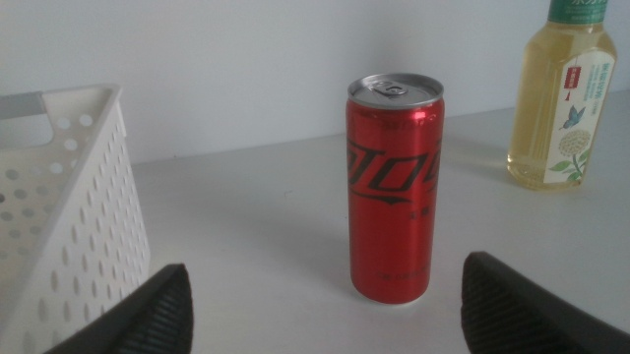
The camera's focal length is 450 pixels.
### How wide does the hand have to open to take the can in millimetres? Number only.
53

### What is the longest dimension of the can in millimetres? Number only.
158

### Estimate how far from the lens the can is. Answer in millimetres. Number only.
253

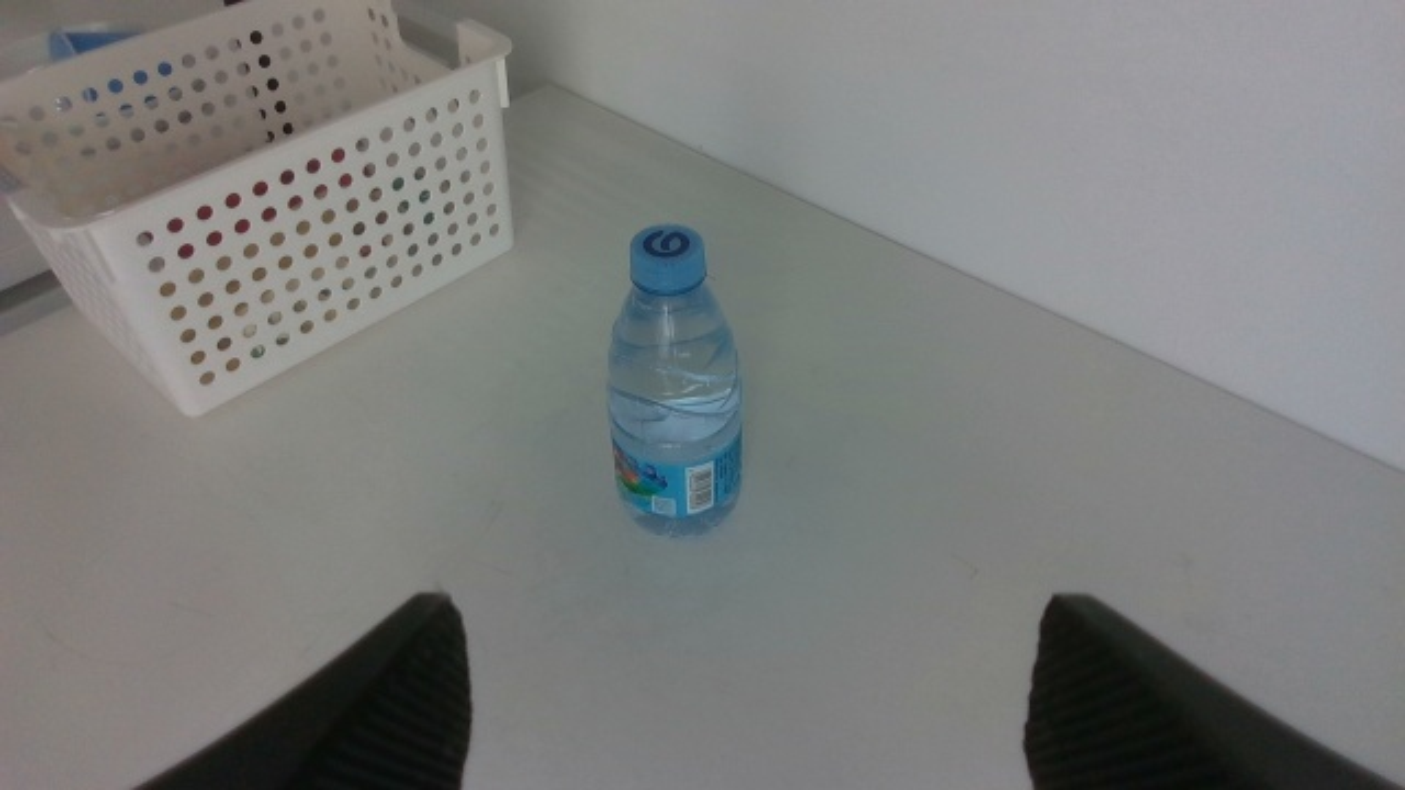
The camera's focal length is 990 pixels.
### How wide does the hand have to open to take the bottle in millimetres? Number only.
61

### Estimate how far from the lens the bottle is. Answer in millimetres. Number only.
436

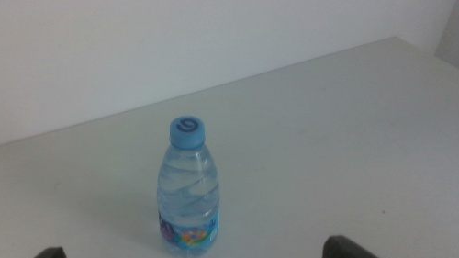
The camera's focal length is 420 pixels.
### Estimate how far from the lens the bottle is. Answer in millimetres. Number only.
403

